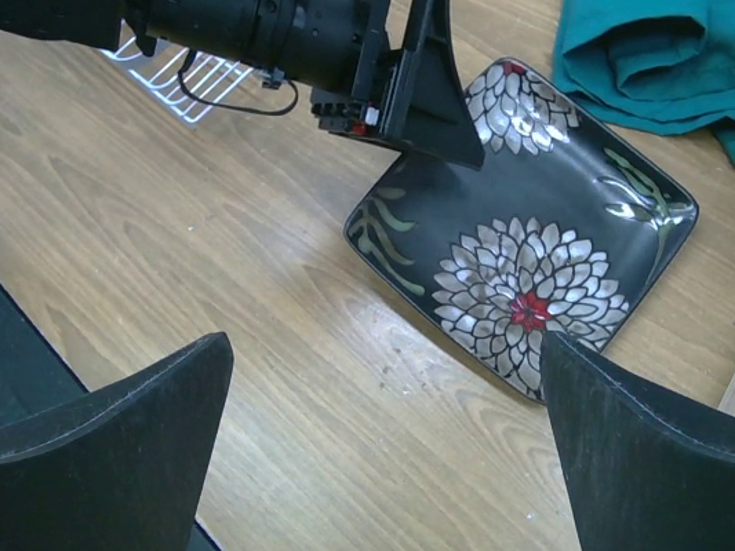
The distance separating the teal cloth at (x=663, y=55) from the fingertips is 39 cm.
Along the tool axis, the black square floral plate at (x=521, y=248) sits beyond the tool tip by 19 cm.
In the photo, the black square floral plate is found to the right of the gripper.
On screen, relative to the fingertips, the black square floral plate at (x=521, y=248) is higher.
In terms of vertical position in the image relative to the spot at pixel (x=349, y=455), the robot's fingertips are further up.
